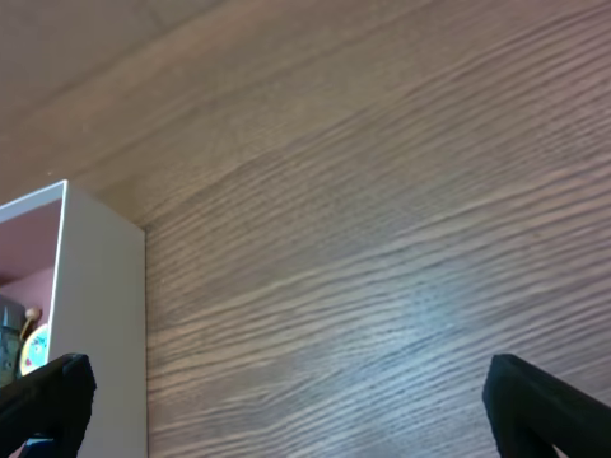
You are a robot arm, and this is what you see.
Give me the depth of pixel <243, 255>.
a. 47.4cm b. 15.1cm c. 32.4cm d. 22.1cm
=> c
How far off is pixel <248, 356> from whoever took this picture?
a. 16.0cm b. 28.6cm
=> b
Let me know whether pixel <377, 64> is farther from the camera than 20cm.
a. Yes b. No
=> a
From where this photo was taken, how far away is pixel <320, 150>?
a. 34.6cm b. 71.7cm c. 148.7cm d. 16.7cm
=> a
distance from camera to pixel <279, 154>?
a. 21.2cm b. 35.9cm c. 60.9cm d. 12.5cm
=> b
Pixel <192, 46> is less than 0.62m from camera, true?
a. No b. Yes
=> b
